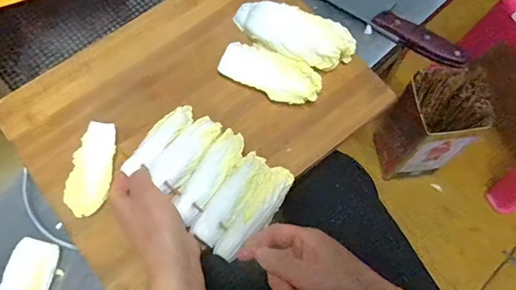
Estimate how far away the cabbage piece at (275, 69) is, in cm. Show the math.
Opposite edges: (220, 58), (317, 96)
Physical size: about 12.1 cm
Apparent size = sqrt((317 - 220)^2 + (96 - 58)^2) = 104 px
Focal length: about 440 px
Distance = focal length * physical size / apparent size = 440 * 12.1 / 104 = 51.2 cm
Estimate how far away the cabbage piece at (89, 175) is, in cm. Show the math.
Opposite edges: (103, 122), (79, 217)
Physical size: about 10.4 cm
Apparent size = sqrt((103 - 79)^2 + (217 - 122)^2) = 98 px
Distance = focal length * physical size / apparent size = 440 * 10.4 / 98 = 46.7 cm
